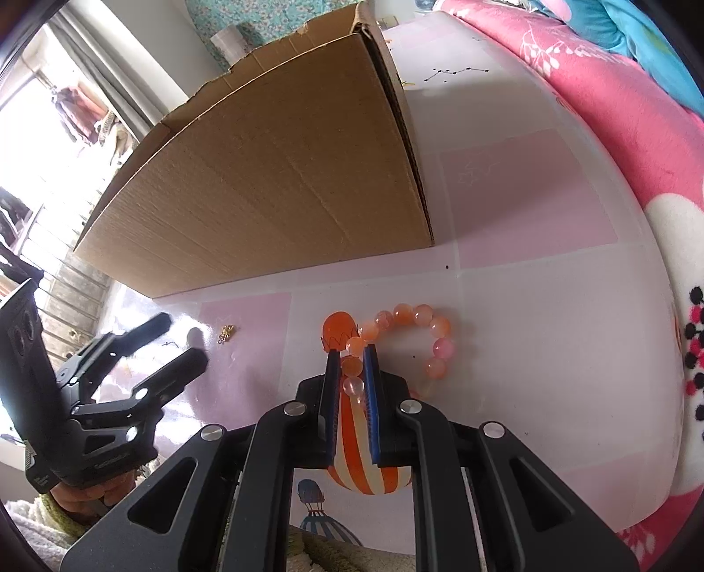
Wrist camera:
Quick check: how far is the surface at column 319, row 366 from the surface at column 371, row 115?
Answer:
I'd say 4.5 inches.
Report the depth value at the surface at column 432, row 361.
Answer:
Around 4.3 inches.
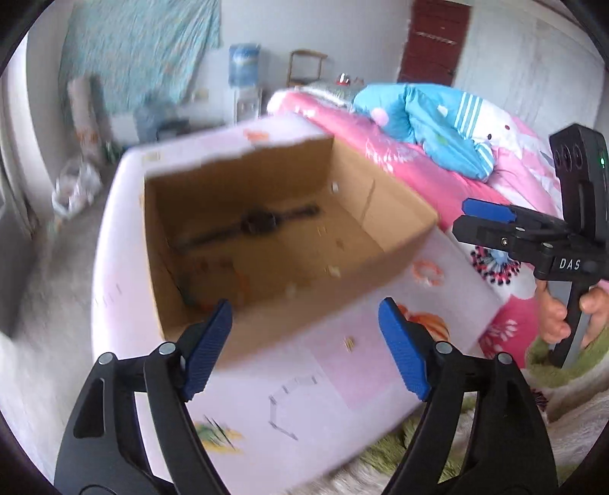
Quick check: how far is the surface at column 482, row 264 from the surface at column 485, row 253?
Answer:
I'd say 0.9 inches.
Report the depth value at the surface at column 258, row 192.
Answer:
Around 13.8 inches.
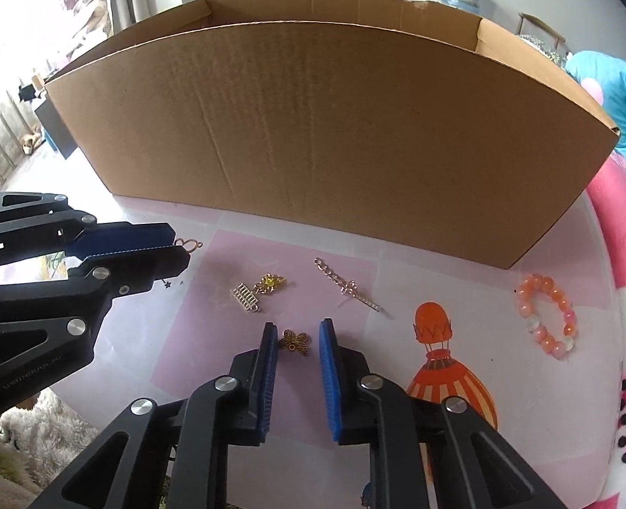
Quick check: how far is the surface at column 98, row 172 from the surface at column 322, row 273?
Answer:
I'd say 7.0 inches.
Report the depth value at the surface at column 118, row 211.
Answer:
Around 6.8 inches.
